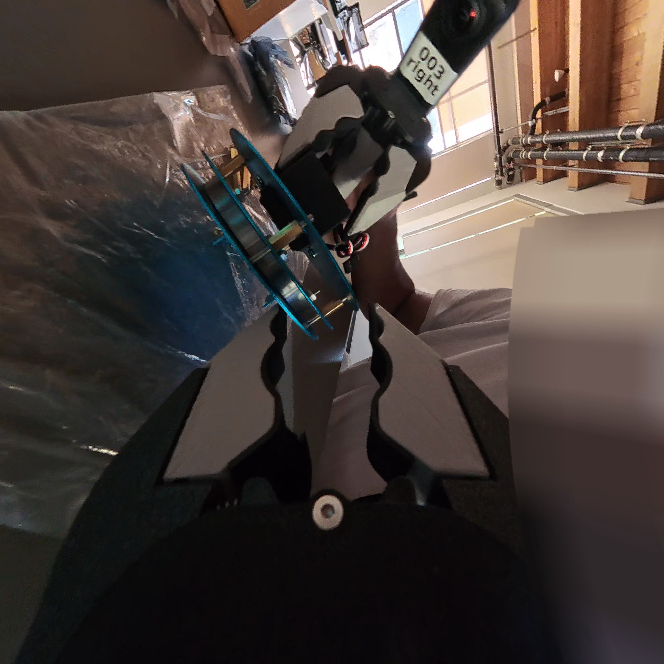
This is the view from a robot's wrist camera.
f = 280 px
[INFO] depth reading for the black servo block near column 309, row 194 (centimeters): 16
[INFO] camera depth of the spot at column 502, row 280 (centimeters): 295
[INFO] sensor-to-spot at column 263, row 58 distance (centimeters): 31
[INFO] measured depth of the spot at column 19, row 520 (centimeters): 8
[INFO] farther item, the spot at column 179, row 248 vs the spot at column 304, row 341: spot at column 304, row 341
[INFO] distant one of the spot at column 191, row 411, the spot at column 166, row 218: spot at column 166, row 218
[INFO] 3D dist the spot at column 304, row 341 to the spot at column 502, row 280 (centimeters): 328
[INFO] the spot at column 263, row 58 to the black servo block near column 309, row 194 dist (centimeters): 29
